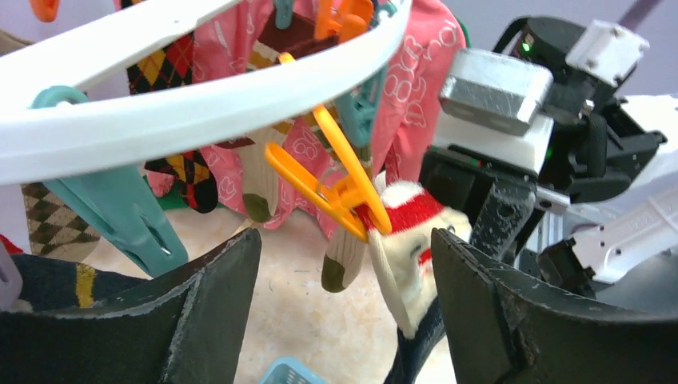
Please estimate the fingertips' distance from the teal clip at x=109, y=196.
87 mm.
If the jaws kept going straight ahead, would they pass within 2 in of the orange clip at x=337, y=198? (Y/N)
Y.
